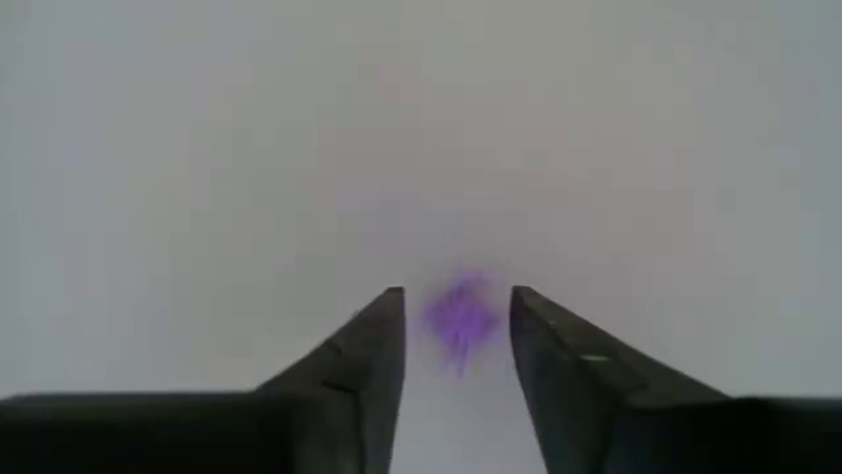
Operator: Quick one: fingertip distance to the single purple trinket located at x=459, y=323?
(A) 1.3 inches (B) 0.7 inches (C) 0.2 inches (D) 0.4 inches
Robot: A
